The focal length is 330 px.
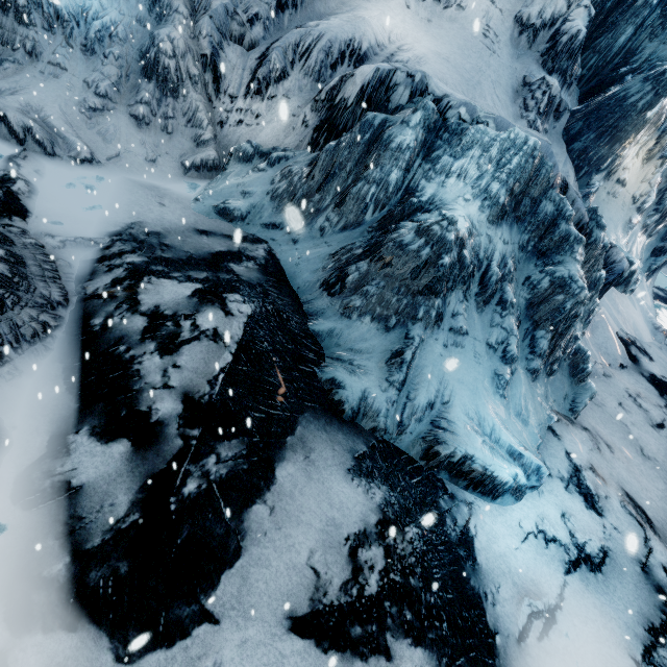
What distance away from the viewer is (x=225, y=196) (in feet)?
32.8

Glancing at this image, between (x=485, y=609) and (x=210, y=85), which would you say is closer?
(x=485, y=609)

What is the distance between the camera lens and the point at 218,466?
4.73 m

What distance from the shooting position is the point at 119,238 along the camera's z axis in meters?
7.59

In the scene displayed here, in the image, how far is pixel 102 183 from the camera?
29.3ft

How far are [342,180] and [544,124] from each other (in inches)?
549

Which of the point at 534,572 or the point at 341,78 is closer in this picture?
the point at 534,572

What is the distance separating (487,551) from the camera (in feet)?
20.1

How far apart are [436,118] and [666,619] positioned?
40.6 ft

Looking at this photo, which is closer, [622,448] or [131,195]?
[131,195]

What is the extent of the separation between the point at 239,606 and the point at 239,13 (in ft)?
50.5

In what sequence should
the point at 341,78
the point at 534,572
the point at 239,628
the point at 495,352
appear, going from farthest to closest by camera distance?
the point at 341,78 > the point at 495,352 > the point at 534,572 > the point at 239,628

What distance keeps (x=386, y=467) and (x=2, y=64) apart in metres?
13.9

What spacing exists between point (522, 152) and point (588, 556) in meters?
9.41

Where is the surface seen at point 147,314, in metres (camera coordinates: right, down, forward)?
(-3.25, -0.34, 5.83)

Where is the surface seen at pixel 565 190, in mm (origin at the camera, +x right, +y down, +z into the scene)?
(6915, -4273, 9945)

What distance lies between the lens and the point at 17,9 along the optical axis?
877 centimetres

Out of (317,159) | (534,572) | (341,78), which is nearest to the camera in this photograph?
(534,572)

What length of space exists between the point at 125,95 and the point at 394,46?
397 inches

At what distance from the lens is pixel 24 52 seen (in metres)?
9.05

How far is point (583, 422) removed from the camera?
10.2 meters

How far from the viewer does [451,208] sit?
337 inches

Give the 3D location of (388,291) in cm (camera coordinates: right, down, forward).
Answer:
(127, -98, 774)
